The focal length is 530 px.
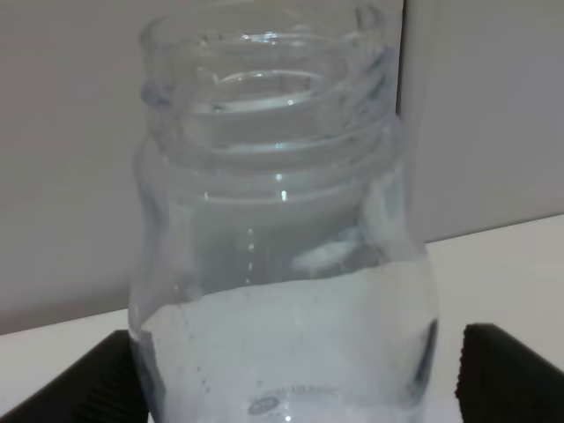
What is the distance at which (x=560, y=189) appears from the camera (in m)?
0.319

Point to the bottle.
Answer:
(282, 264)
